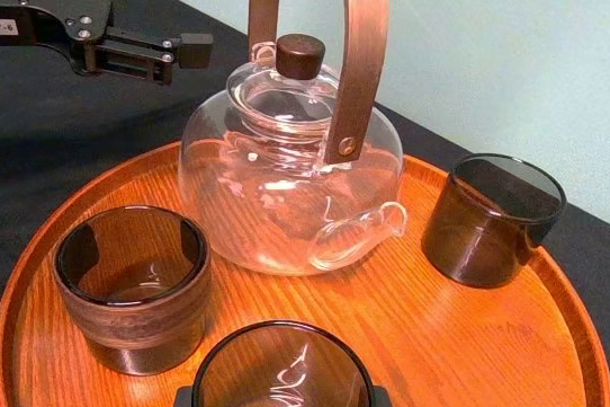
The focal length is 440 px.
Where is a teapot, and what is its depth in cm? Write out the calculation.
Position in the image: (292, 160)
Endpoints: (292, 34), (292, 274)
Apparent size = 274 − 34 = 240 px
Real size ≈ 13.3 cm
Distance from the camera = focal length × real size ÷ apparent size = 440 × 13.3 ÷ 240 = 24.4 cm
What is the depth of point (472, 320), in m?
0.266
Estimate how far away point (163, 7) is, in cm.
66.7
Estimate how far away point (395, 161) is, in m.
0.271
